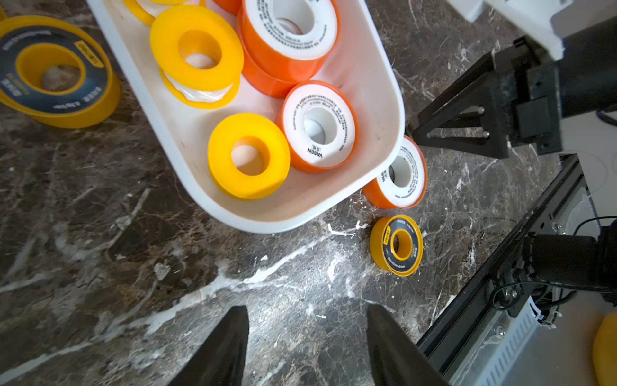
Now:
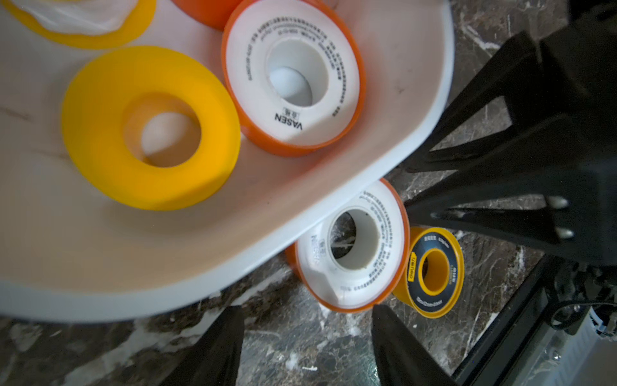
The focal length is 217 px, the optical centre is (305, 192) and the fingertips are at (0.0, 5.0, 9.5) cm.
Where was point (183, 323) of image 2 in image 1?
[245, 274]
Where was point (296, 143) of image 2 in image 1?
[319, 165]
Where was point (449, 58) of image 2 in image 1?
[402, 124]
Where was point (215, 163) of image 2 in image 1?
[277, 174]
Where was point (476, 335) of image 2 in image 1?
[439, 310]
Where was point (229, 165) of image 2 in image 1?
[284, 176]
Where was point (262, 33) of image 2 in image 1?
[301, 104]
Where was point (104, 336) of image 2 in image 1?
[201, 277]
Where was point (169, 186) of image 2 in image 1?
[254, 185]
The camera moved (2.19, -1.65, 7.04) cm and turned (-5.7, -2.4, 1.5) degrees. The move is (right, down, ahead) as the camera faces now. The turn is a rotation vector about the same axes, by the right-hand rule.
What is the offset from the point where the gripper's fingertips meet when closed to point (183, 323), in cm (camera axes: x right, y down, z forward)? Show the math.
In image 1: (245, 274)
Lens distortion: small
Without the rotation = (245, 274) rotated by (5.7, 2.4, -1.5) degrees = (258, 251)
Parallax in x = 258 - 183 = 75 px
Pixels from centre = 258 - 305 = -47 px
Depth = (focal length · move right - pixels from centre · move ahead) / parallax = (217 · 2.19 - (-47) · 7.04) / 75 = (475.23 - (-330.88)) / 75 = 806.11 / 75 = 10.7 cm
Right of the camera ≈ -6.1 cm
Down from the camera ≈ 6.1 cm
Offset = (right, down, depth) - fingertips = (-6.1, 6.1, 10.7) - (0.0, 5.0, 9.5) = (-6.1, 1.1, 1.2) cm
Is that point where the fingertips would close? no
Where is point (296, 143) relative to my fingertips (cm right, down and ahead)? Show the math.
In image 1: (319, 165)
Lens distortion: small
Without the rotation = (319, 165) rotated by (5.7, 2.4, -1.5) degrees = (327, 142)
Parallax in x = 327 - 296 = 31 px
Pixels from centre = 327 - 305 = 22 px
Depth = (focal length · move right - pixels from centre · move ahead) / parallax = (217 · 2.19 - 22 · 7.04) / 31 = (475.23 - 154.88) / 31 = 320.35 / 31 = 10.3 cm
Right of the camera = (x - centre x) · depth / focal length = (296 - 305) · 10.3 / 217 = -0.4 cm
Down from the camera = (y - centre y) · depth / focal length = (143 - 192) · 10.3 / 217 = -2.3 cm
Offset = (right, down, depth) - fingertips = (-0.4, -2.3, 10.3) - (0.0, 5.0, 9.5) = (-0.4, -7.3, 0.8) cm
Is that point where the fingertips would close? no
